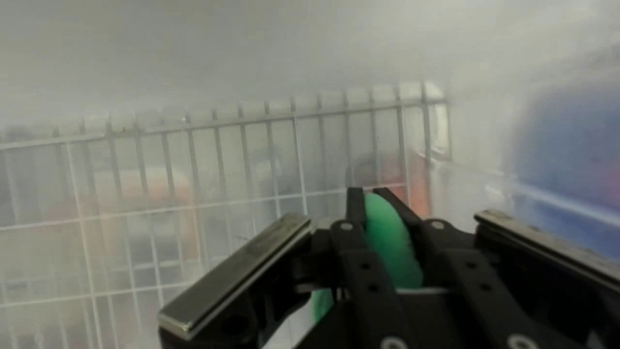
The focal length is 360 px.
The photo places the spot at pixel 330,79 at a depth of 265 mm.
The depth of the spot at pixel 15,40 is 258 mm.
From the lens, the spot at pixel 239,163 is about 271 mm away.
